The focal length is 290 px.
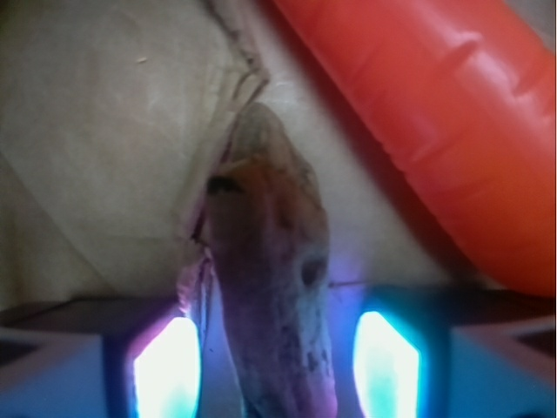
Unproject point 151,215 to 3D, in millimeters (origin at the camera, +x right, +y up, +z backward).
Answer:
(-25, -1, -63)

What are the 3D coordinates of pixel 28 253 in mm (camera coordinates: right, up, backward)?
(-56, -10, -64)

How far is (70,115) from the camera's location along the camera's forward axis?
2.39 inches

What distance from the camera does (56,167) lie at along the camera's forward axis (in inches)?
2.44

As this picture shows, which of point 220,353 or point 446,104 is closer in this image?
point 446,104

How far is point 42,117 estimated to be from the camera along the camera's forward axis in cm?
6.1

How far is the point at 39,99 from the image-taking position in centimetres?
6.0

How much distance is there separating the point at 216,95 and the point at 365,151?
34 millimetres

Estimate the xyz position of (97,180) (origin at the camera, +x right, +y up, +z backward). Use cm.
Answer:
(-3.7, 0.7, -6.2)

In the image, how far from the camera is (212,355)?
0.219 feet

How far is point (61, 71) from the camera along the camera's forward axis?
0.195 ft

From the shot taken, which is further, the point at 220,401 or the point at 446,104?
the point at 220,401

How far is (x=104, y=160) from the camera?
62mm

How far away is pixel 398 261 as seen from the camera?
0.064 m

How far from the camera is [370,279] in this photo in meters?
0.064

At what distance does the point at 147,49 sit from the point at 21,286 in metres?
0.063

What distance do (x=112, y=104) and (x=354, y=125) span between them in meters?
0.053

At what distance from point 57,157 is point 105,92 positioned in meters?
0.018

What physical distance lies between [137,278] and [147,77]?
0.045 meters

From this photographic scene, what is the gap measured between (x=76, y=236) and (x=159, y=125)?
32 millimetres
